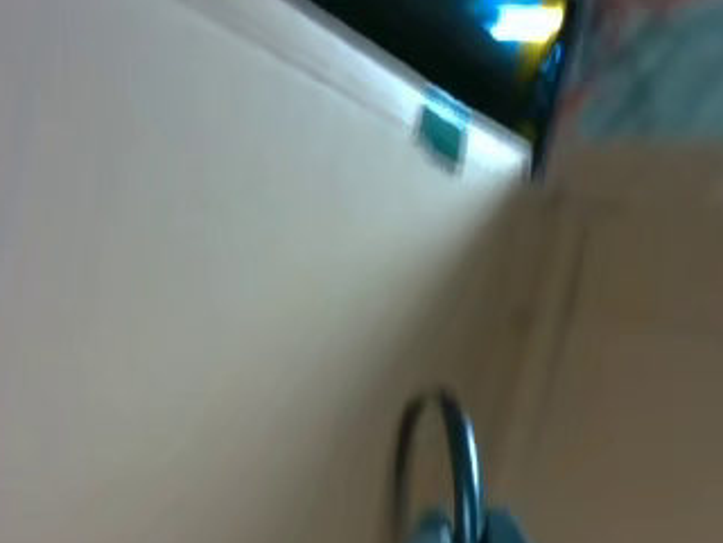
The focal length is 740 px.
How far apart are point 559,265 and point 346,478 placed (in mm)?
219

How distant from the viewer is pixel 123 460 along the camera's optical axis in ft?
1.324

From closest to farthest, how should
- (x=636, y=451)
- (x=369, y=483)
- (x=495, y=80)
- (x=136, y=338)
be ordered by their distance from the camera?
(x=136, y=338), (x=636, y=451), (x=369, y=483), (x=495, y=80)

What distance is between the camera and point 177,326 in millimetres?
417

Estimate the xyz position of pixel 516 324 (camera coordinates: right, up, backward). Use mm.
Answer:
(122, -41, -562)

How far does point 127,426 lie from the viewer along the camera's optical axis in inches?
15.91

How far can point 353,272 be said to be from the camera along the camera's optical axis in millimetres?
483

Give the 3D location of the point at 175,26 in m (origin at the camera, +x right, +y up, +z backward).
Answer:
(-0.097, 0.131, -0.407)

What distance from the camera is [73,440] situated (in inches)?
15.31

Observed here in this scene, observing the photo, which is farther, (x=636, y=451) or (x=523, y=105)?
(x=523, y=105)

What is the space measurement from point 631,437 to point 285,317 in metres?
0.237

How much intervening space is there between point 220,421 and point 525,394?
8.99 inches

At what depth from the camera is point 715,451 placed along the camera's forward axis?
42.0cm

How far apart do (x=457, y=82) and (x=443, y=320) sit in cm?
210.3

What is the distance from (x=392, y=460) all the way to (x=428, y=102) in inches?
9.86

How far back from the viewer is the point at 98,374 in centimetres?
39.3

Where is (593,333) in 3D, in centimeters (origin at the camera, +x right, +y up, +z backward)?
(16.6, -4.4, -50.6)

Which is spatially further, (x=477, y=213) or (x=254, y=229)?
(x=477, y=213)

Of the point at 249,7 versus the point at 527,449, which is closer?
the point at 249,7

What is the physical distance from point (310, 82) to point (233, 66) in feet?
0.168

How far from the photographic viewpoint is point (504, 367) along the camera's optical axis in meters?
0.561

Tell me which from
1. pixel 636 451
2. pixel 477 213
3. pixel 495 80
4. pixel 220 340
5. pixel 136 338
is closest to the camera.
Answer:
pixel 136 338

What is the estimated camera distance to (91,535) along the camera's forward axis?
39.6 centimetres
